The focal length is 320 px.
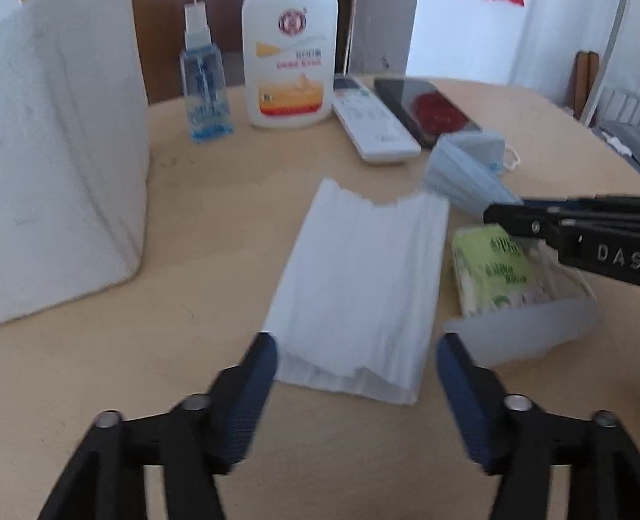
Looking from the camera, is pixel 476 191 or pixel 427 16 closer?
pixel 476 191

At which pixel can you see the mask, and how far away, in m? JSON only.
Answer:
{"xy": [464, 173], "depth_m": 0.174}

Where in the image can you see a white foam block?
(33,152)

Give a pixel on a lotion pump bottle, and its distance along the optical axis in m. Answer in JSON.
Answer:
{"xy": [291, 47], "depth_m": 0.220}

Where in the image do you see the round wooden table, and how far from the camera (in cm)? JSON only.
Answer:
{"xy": [207, 205], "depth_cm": 21.5}

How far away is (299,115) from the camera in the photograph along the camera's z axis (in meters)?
0.272

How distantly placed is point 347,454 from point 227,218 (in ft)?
0.515

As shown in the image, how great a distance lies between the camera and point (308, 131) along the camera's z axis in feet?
0.922

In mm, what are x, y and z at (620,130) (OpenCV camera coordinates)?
(1452, -643, 966)

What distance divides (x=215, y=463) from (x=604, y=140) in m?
1.705

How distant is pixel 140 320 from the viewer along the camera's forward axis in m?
0.156

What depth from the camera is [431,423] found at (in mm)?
122

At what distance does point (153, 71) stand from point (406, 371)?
1.845 meters

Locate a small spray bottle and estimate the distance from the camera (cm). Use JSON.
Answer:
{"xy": [204, 94], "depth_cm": 24.1}

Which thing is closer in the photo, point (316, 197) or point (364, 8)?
point (316, 197)

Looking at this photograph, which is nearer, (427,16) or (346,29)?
(427,16)

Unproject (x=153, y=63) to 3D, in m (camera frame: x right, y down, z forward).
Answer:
(-0.922, -1.029, 1.327)

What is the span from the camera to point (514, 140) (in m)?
0.297

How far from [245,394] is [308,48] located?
0.832ft

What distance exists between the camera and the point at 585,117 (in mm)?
997

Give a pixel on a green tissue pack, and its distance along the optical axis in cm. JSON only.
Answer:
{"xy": [498, 268], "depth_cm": 14.0}

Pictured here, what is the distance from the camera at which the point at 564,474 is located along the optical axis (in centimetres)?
9.5

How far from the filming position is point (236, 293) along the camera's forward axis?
0.169m
